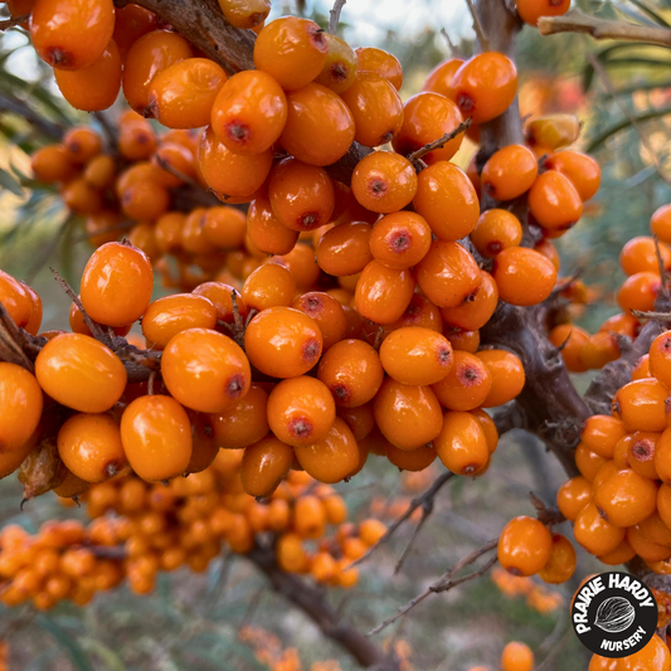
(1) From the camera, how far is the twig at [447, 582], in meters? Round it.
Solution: 0.12
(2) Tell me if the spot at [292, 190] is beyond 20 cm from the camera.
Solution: No
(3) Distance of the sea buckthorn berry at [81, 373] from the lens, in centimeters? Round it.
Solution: 9
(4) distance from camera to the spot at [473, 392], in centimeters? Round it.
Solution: 10
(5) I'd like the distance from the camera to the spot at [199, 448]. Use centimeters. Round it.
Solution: 10
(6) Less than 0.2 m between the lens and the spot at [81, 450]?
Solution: Yes
